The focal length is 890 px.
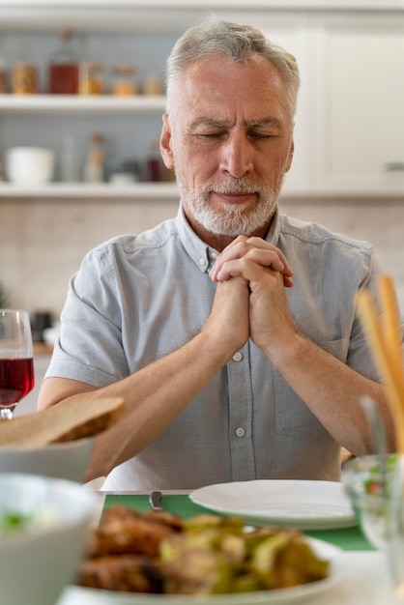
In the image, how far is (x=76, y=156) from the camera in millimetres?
3877

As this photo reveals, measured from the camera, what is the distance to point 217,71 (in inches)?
68.8

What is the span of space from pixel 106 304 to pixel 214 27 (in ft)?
1.94

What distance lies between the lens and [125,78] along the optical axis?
152 inches

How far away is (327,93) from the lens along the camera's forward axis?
3.75 metres

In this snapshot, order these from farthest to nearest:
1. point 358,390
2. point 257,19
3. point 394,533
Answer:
1. point 257,19
2. point 358,390
3. point 394,533

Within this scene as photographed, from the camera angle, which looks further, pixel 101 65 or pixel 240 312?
pixel 101 65

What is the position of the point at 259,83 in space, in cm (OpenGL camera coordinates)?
(11, 43, -175)

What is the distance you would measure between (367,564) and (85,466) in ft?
0.95

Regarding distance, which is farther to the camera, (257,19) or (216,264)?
(257,19)

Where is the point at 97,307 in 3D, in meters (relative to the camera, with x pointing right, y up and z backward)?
(-0.20, -0.01, -1.72)

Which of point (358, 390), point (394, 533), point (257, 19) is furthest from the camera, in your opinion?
point (257, 19)

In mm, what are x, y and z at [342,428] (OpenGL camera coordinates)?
(239, -215, -1509)

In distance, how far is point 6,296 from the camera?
394 centimetres

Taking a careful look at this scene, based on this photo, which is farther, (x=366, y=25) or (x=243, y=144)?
(x=366, y=25)

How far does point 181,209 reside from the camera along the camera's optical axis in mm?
1860

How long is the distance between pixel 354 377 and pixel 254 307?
21cm

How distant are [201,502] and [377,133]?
9.68ft

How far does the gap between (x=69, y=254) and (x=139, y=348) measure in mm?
2374

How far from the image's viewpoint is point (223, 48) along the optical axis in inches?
69.0

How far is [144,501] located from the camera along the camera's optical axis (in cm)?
119

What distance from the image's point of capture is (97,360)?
1.66 meters

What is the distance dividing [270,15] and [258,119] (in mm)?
2155
